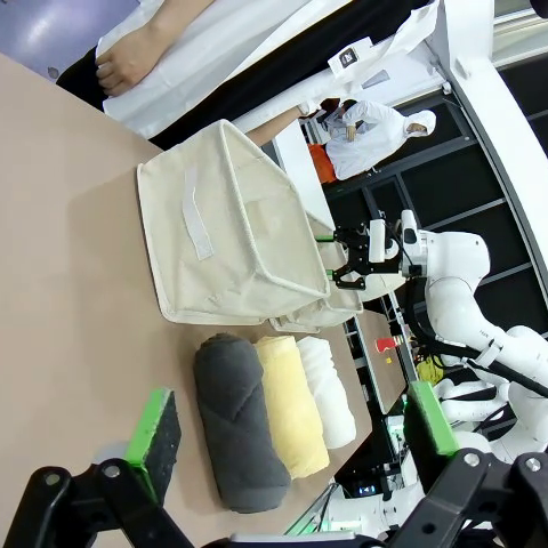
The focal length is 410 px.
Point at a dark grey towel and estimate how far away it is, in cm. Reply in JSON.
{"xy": [252, 478], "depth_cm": 41.1}
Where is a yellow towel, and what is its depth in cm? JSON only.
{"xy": [295, 425], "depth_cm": 56.8}
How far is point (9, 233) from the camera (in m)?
0.30
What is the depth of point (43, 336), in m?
0.30
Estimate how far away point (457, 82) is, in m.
3.91
